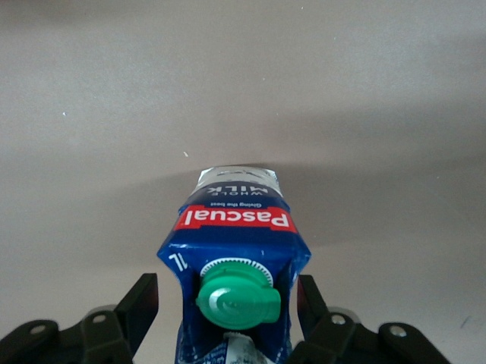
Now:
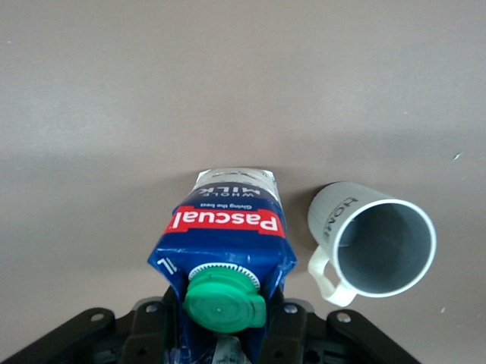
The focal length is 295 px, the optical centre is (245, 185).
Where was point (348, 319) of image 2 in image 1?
on the gripper
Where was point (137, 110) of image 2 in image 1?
out of view
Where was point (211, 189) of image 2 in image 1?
moved
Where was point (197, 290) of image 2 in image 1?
moved
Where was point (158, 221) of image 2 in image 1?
[426, 115]
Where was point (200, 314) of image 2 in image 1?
moved
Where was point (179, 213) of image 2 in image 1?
moved
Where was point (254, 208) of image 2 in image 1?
moved
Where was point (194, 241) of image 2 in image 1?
moved
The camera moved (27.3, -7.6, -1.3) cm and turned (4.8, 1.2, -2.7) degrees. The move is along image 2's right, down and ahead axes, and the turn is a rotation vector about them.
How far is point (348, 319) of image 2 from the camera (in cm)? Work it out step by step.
In image 1: it moves with the camera, so can't triangulate
Depth ≈ 10.7 cm
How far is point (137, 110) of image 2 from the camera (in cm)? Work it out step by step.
In image 1: out of view, so can't triangulate
Depth ≈ 29.5 cm
